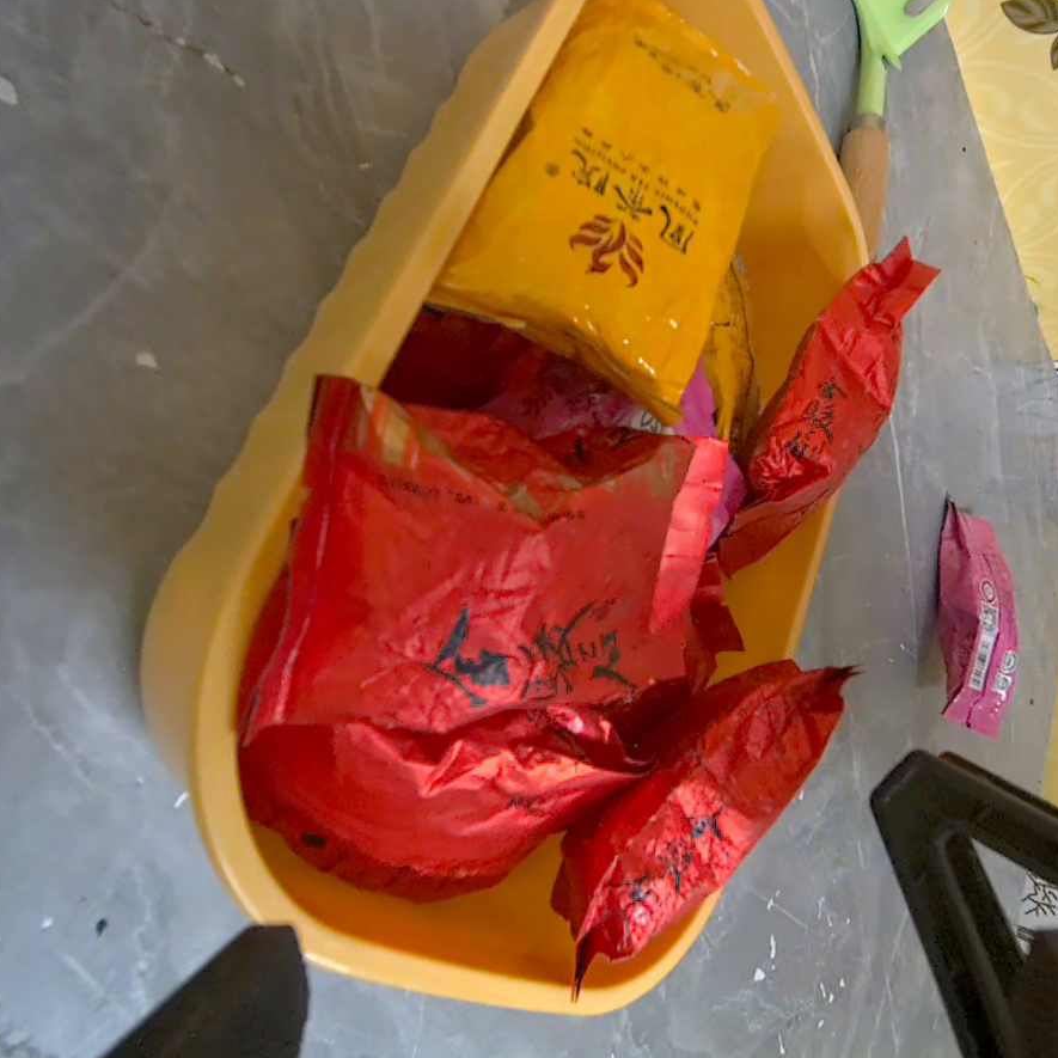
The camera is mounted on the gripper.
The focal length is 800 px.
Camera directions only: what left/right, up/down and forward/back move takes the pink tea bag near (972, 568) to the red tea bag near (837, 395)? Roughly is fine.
Left 15 centimeters; up 6 centimeters; back 28 centimeters
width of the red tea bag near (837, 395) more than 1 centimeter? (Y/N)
Y
